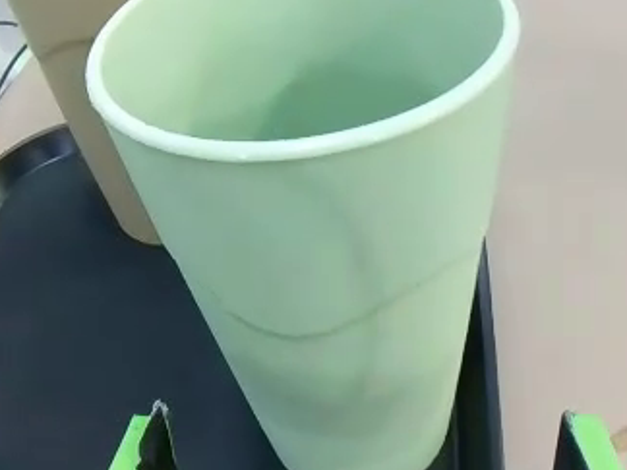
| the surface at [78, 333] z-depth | 0.290 m |
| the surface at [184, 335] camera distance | 0.282 m |
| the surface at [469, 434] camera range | 0.231 m |
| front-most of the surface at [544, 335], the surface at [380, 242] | The surface at [380, 242] |
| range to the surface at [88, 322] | 0.293 m |
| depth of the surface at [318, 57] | 0.183 m |
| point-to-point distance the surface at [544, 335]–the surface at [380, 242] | 0.165 m |
